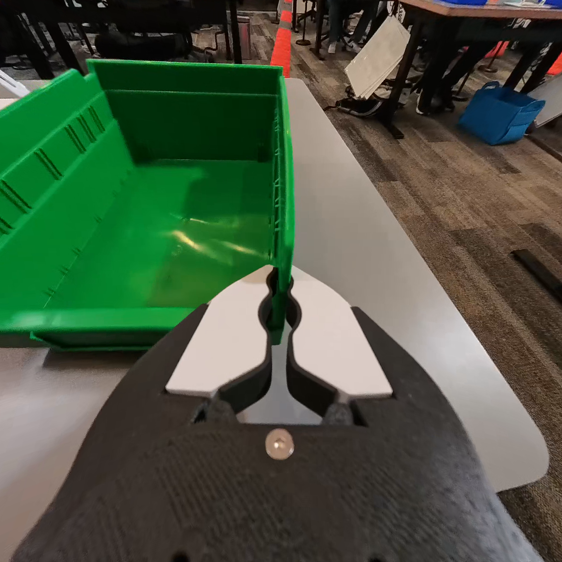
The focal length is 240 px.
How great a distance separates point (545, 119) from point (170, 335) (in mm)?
3185

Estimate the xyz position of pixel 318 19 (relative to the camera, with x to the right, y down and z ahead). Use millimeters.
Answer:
(522, -3689, 3326)

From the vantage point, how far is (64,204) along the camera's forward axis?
210 mm

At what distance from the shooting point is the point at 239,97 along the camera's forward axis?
27.5 cm

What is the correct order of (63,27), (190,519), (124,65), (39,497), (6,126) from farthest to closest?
(63,27), (124,65), (6,126), (39,497), (190,519)

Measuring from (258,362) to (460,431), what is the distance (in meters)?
0.05

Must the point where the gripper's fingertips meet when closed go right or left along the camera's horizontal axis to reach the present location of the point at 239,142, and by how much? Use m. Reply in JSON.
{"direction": "left", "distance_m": 0.054}

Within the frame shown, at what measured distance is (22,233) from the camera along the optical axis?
0.18 meters

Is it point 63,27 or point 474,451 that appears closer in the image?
point 474,451

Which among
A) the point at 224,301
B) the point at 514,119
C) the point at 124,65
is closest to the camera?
the point at 224,301

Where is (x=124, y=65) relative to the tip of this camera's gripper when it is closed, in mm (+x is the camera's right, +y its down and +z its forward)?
(-166, -222, 104)

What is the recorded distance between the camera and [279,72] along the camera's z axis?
0.26m

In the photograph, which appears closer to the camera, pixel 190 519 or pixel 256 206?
pixel 190 519

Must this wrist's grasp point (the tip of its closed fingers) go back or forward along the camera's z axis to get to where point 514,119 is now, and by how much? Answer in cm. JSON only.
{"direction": "forward", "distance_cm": 162.1}

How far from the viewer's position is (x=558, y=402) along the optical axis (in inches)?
32.34

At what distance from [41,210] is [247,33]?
4.16 metres

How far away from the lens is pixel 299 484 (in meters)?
0.04

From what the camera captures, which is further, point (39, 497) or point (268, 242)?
point (268, 242)

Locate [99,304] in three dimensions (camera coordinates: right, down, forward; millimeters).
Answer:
(-151, 20, 196)

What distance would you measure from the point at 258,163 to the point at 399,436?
0.34 meters

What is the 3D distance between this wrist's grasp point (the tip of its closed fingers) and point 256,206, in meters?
0.15

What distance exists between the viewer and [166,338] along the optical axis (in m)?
0.08

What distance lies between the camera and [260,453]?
1.93 inches

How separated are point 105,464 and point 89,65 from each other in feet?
1.20

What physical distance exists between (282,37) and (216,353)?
318.0 cm

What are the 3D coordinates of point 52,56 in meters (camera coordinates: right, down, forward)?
(-2.430, -2.387, 2.508)

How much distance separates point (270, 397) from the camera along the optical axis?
161mm
